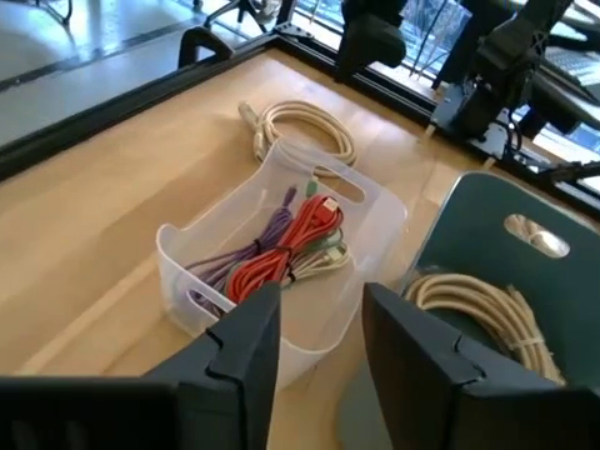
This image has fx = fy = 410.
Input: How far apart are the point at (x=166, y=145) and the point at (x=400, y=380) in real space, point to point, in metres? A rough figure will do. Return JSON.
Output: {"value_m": 0.41}
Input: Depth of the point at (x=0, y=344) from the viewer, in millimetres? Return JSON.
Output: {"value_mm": 252}
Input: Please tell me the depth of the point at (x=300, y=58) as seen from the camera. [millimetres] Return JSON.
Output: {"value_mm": 708}
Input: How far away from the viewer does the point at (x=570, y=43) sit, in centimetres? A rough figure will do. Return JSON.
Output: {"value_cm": 105}
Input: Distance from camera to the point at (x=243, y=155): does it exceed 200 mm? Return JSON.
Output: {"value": true}
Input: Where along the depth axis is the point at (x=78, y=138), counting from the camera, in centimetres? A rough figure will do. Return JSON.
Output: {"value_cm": 39}
